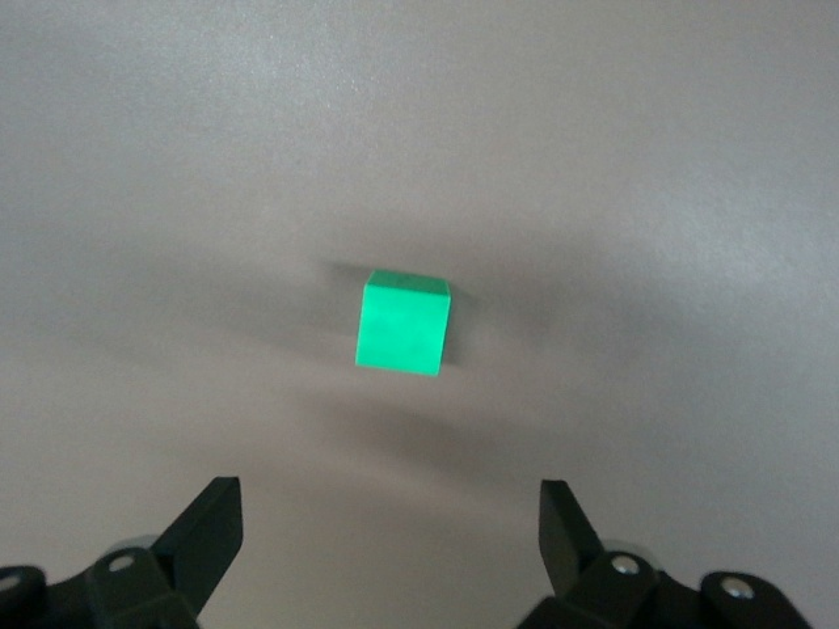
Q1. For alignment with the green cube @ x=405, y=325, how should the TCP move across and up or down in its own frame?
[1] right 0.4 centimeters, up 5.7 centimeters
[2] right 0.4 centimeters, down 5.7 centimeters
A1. [1] right 0.4 centimeters, up 5.7 centimeters

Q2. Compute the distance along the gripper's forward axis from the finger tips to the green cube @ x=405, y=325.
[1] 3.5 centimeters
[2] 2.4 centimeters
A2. [1] 3.5 centimeters

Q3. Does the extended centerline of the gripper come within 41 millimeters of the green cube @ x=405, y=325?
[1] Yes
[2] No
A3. [2] No

